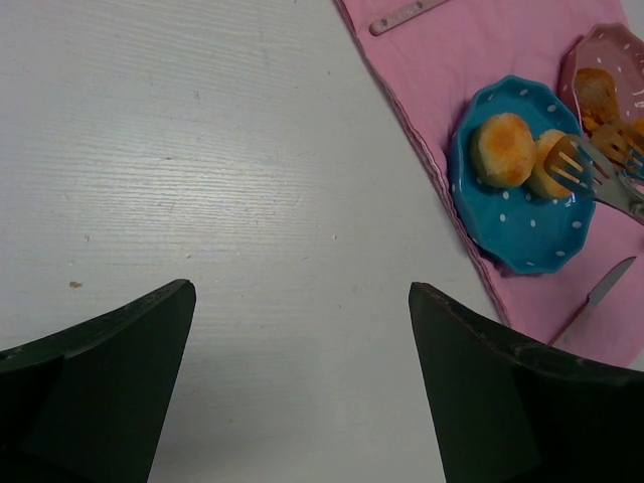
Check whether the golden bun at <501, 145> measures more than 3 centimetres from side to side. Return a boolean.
true

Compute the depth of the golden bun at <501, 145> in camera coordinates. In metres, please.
approximately 0.345 metres

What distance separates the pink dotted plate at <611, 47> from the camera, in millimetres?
approximately 480 millimetres

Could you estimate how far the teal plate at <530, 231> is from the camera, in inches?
approximately 15.8 inches

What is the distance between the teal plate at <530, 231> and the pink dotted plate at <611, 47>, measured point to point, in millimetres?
approximately 281 millimetres

